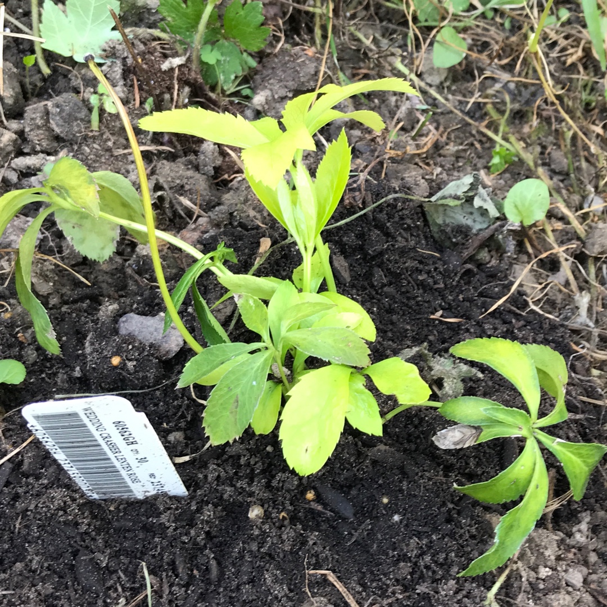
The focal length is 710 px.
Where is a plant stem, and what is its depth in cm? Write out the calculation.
Location: (147, 208)
Edges: (89, 55), (196, 351)
Size in the image = sqrt((196 - 89)^2 + (351 - 55)^2) = 315 px
Actual size: about 10.7 cm
Depth = focal length * actual size / size in the image = 710 * 10.7 / 315 = 24.1 cm
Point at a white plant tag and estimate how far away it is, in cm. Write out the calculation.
Location: (105, 447)
Edges: (26, 405), (186, 492)
Size in the image = sqrt((186 - 26)^2 + (492 - 405)^2) = 182 px
Actual size: about 6.6 cm
Depth = focal length * actual size / size in the image = 710 * 6.6 / 182 = 25.7 cm
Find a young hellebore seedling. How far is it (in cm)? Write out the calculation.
Location: (294, 300)
Edges: (288, 103), (306, 472)
Size in the image = sqrt((306 - 288)^2 + (472 - 103)^2) = 369 px
Actual size: about 13.0 cm
Depth = focal length * actual size / size in the image = 710 * 13.0 / 369 = 25.0 cm
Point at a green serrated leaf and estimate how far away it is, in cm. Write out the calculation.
Location: (27, 285)
Edges: (30, 223), (46, 349)
Size in the image = sqrt((46 - 30)^2 + (349 - 223)^2) = 127 px
Actual size: about 4.8 cm
Depth = focal length * actual size / size in the image = 710 * 4.8 / 127 = 26.8 cm
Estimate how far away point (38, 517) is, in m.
0.28
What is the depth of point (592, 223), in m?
0.38
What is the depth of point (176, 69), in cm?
36.6
